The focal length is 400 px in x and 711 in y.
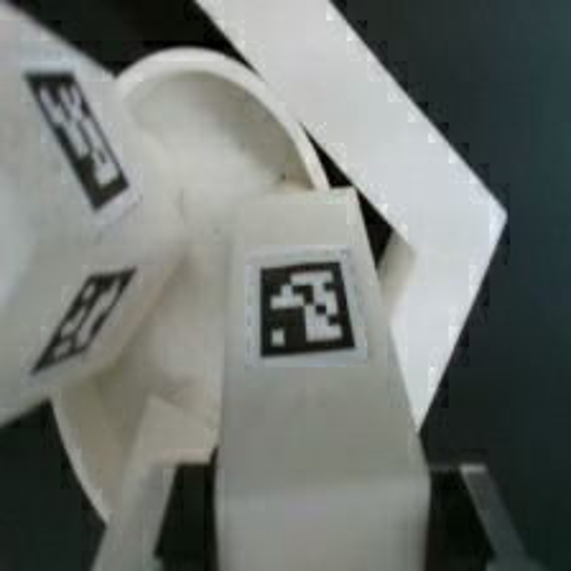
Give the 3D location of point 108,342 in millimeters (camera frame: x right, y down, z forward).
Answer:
(-55, 11, 124)

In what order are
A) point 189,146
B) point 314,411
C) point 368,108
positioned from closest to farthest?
1. point 314,411
2. point 368,108
3. point 189,146

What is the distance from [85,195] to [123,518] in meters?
0.054

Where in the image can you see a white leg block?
(312, 383)

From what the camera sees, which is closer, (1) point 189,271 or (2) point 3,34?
(2) point 3,34

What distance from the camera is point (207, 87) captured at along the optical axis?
134 mm

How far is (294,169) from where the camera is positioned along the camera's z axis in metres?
0.137

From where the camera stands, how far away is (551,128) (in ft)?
0.483

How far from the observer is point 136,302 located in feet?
0.408

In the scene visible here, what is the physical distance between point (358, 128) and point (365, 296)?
41 mm

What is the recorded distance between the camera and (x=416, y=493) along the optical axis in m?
0.066

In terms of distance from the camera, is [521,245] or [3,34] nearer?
[3,34]

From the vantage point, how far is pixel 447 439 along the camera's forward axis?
166mm

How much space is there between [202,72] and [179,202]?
0.027 metres

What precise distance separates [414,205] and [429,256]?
1.0cm

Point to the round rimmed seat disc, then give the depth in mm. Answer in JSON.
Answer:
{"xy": [210, 192], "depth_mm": 145}

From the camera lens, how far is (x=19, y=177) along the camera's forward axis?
0.223 feet

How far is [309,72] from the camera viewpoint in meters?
0.117

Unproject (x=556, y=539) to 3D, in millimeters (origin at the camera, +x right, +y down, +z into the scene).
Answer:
(114, 62, 172)
